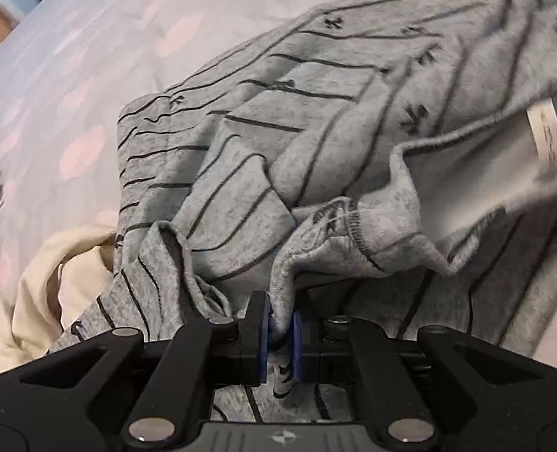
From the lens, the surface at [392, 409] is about seven centimetres away.
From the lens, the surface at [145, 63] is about fifty-one centimetres away.
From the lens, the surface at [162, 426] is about seven centimetres away.
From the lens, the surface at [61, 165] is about forty-nine centimetres away.
